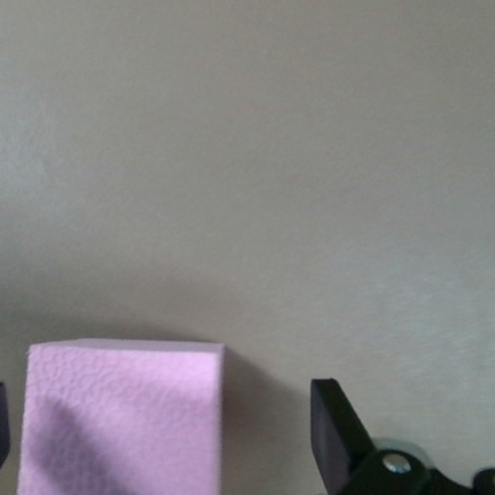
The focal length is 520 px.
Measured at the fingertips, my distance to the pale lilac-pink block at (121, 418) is 15 mm.
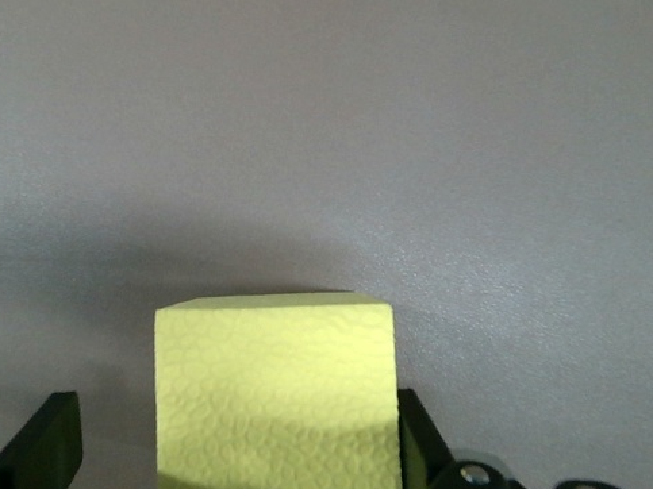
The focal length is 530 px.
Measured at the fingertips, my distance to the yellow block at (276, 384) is 39 mm.
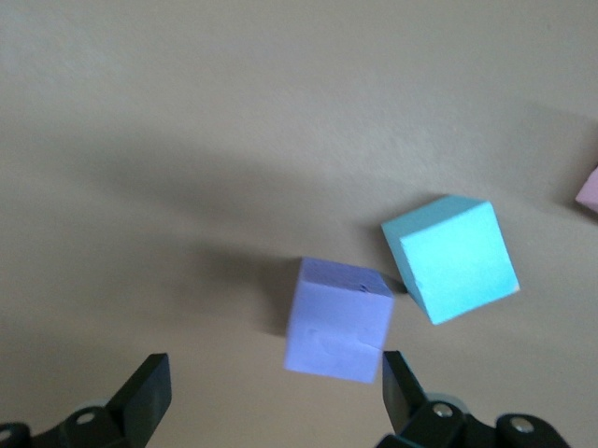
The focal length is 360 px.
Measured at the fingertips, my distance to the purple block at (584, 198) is 242 mm.
